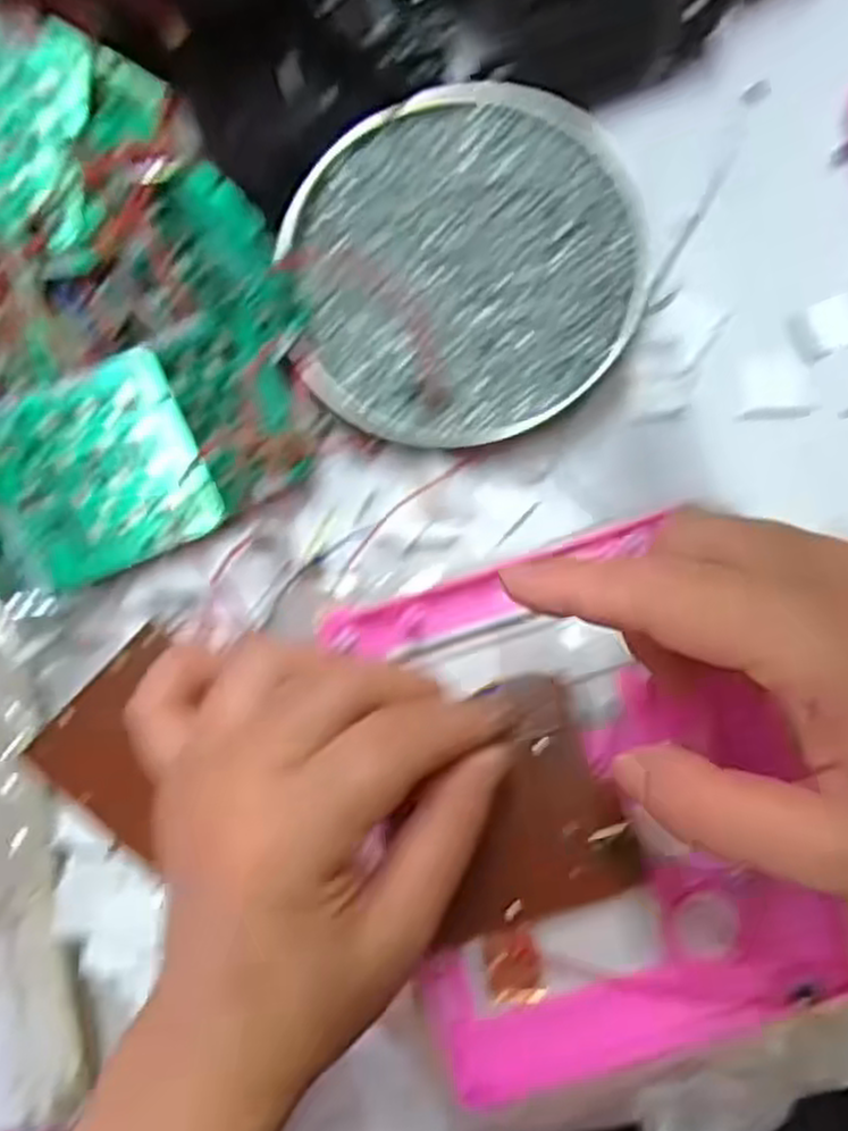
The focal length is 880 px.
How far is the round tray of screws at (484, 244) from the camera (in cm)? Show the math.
Endpoints: (278, 260), (648, 260)
Actual size ≈ 14.2 cm
Apparent size = 648 − 278 = 370 px
Distance = focal length × actual size / apparent size = 880 × 14.2 / 370 = 33.8 cm
